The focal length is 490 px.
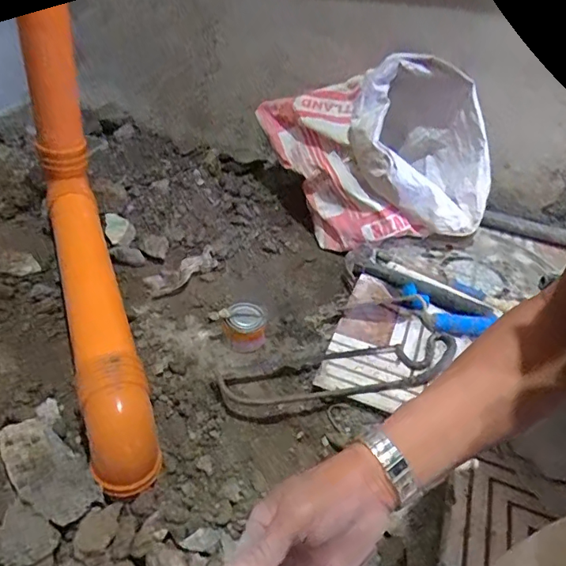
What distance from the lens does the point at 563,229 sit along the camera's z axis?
106.4 centimetres

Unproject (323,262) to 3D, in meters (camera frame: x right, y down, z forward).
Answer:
(0.084, -0.043, 1.005)

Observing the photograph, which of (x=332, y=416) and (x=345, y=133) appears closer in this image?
(x=332, y=416)

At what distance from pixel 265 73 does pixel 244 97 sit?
9.0cm

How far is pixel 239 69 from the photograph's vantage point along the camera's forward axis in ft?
4.162

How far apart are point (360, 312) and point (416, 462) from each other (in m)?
0.473

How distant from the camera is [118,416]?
0.626 meters

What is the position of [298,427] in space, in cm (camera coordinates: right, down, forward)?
(2.3, 21.1, 71.3)

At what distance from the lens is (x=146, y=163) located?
1.134m

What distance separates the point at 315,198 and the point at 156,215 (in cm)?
33.8

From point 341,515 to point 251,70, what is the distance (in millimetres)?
1080

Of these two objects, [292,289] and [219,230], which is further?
[219,230]

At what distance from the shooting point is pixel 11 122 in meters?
1.138

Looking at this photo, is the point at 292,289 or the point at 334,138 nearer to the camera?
the point at 292,289

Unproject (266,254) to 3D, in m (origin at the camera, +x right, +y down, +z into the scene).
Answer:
(-0.035, -0.058, 1.010)

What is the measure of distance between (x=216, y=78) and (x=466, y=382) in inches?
41.58

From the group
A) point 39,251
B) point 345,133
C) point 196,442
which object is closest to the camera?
point 196,442

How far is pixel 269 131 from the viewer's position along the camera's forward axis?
1.086m

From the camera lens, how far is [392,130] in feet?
3.548

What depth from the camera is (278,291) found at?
3.005ft

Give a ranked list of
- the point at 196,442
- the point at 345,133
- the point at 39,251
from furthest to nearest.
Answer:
the point at 345,133 → the point at 39,251 → the point at 196,442

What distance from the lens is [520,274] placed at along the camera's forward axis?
3.257 ft

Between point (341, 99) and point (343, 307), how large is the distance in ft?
1.568
